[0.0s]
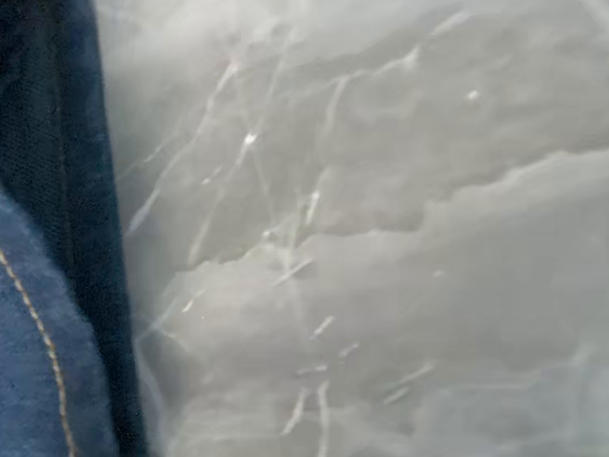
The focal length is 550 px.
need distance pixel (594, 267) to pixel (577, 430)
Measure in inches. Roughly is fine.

1 in

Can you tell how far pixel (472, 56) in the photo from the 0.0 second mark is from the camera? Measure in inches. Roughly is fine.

4 in

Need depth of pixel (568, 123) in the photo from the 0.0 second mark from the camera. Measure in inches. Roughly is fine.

4 in

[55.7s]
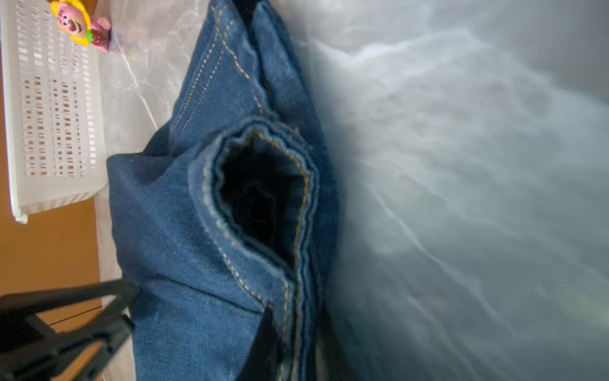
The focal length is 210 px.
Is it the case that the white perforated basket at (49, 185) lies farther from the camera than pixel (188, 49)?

yes

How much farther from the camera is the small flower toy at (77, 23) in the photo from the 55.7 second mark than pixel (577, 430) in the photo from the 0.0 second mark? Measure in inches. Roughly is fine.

8 in

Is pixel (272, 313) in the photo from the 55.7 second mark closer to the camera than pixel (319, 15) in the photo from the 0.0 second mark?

yes

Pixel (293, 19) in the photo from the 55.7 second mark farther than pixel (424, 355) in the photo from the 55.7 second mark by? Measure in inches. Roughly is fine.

1 in

